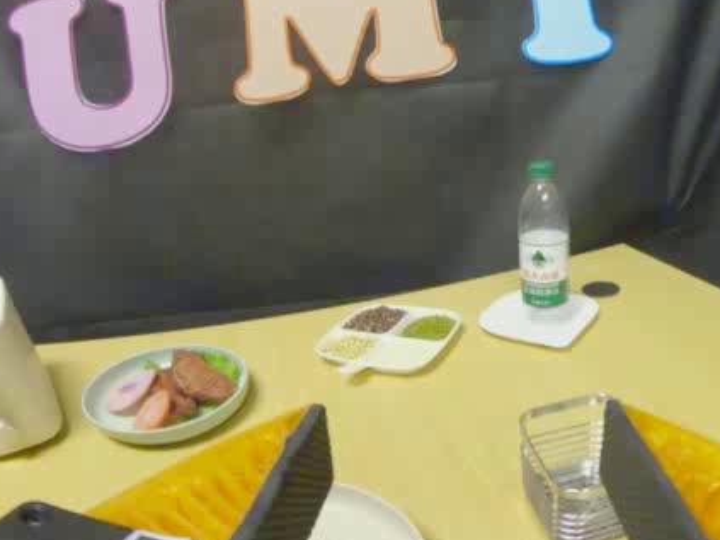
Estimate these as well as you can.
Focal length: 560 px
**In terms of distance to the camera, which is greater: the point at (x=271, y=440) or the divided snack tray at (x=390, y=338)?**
Probably the divided snack tray at (x=390, y=338).

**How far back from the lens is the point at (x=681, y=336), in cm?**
61.1 centimeters or so.

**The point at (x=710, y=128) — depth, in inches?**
It's roughly 36.8 inches from the lens.

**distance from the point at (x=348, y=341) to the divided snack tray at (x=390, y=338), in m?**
About 0.058 meters apart.

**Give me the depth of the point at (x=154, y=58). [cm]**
The depth is 80.9 centimeters.

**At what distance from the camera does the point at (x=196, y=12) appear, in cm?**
Its depth is about 79.3 centimeters.

